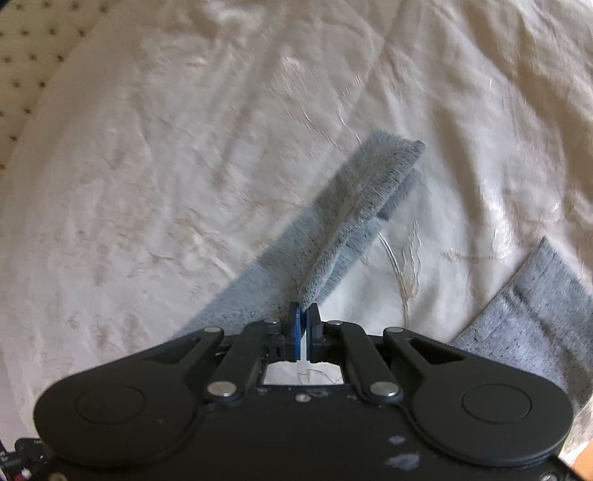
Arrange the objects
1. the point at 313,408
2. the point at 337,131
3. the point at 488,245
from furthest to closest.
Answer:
the point at 337,131 → the point at 488,245 → the point at 313,408

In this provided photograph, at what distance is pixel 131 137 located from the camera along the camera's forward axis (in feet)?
1.043

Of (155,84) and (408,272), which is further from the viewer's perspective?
(155,84)

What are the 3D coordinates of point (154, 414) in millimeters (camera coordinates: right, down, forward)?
(-31, 35, 43)

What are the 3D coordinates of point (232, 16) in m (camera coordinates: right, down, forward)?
(-0.111, -0.352, 0.303)

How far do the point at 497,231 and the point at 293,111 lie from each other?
19.6cm

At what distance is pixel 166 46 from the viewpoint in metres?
0.359

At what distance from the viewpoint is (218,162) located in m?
0.246

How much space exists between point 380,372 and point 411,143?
17.9 cm

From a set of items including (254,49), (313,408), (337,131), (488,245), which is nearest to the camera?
(313,408)

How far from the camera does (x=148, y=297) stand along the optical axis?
244 millimetres

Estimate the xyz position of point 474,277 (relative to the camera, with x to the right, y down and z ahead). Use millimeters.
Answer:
(117, 22, 165)

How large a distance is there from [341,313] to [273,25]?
340 mm

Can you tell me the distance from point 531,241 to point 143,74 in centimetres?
58.7

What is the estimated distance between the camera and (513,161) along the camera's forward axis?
163 mm

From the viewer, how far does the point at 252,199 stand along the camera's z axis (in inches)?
8.90

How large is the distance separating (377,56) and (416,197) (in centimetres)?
14.4

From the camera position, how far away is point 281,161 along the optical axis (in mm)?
224

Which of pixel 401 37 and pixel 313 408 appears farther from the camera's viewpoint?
pixel 401 37

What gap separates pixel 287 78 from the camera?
238 mm

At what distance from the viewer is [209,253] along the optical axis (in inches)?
9.05

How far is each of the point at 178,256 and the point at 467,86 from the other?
0.302m

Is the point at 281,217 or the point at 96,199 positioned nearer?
the point at 281,217
